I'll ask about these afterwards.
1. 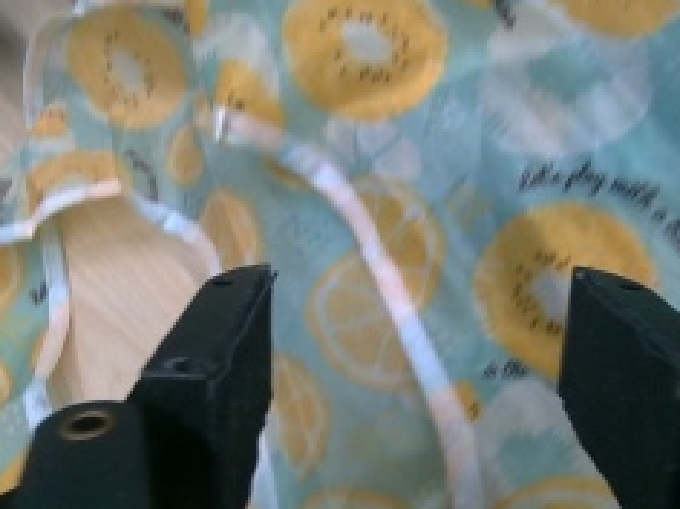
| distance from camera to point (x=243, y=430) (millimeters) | 82 |
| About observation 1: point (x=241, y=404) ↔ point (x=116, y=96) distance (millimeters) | 200 |
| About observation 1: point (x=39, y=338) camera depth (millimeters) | 221 |
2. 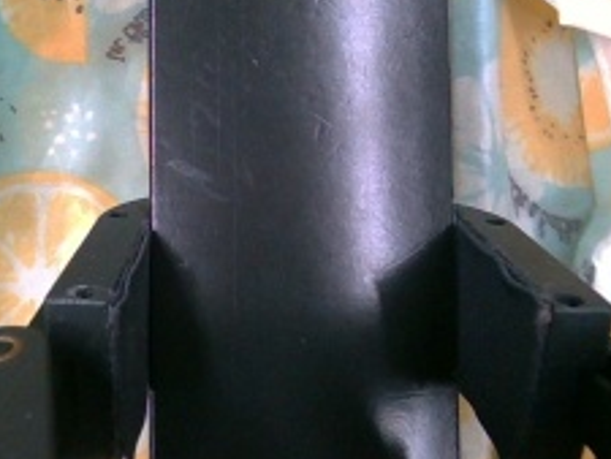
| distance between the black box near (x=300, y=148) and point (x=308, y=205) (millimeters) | 9 |
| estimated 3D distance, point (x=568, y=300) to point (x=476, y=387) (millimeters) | 21 |
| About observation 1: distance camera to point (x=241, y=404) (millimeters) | 81 |
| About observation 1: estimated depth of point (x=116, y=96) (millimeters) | 247 |
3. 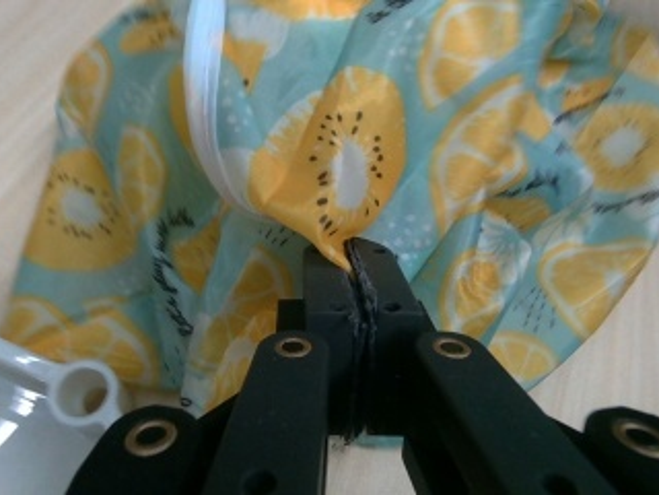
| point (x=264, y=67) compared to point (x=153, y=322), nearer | point (x=264, y=67) |
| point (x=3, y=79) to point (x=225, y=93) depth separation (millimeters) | 70 |
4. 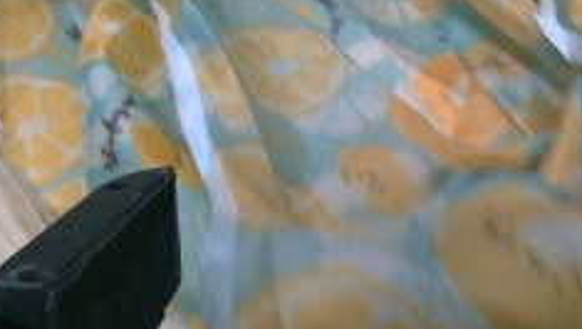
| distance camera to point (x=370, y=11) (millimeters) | 240 |
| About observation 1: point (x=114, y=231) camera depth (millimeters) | 246 |
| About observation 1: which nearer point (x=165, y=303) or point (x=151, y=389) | point (x=151, y=389) |
